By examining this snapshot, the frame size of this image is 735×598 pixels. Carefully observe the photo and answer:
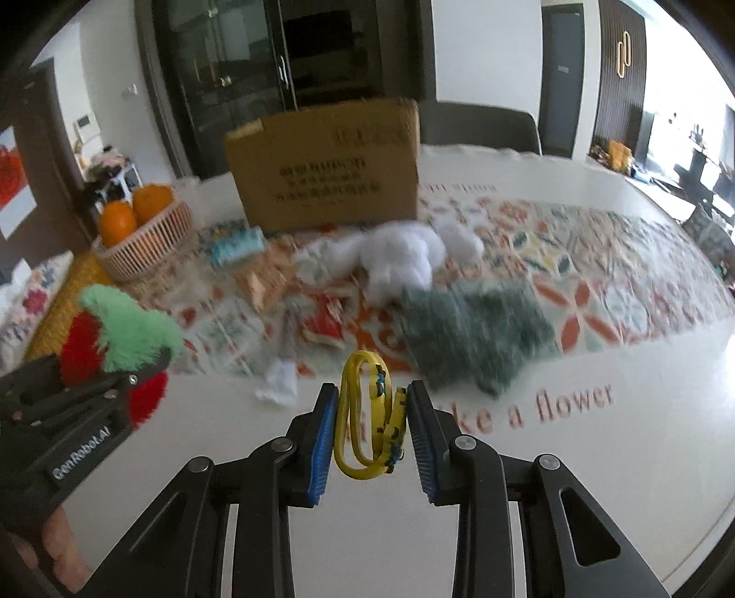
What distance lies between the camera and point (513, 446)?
17.4cm

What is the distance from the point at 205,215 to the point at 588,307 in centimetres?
64.3

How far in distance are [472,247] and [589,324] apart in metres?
0.151

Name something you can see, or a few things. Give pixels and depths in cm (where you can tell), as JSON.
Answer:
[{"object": "cardboard box", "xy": [326, 170], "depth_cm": 30.0}, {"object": "yellow looped hair band", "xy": [368, 414]}, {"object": "red sachet", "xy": [326, 322], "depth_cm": 24.1}, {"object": "patterned cloth", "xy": [597, 276], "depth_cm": 27.3}, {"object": "white plush", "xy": [404, 262], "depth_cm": 22.9}]

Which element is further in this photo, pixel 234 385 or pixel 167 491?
pixel 234 385

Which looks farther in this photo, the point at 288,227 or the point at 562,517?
the point at 288,227

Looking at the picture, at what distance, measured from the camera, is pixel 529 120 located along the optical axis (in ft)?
1.864

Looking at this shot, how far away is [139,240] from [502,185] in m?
0.625

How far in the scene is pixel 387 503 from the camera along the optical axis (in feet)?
0.525

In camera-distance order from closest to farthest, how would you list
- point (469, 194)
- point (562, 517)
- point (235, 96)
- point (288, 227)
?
point (562, 517), point (288, 227), point (469, 194), point (235, 96)

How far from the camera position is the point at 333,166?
29.6cm

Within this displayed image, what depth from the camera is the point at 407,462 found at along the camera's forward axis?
0.177 m

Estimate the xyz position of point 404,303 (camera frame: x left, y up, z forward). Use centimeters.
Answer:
(-2.6, 1.0, 21.9)

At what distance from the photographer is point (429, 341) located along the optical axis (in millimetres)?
210

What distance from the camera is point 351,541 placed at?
0.472ft

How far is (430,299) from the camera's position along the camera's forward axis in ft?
0.722

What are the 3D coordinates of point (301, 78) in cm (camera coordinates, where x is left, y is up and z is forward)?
(79.3, 268.4, 227.6)

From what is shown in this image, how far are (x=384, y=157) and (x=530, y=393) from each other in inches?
11.15
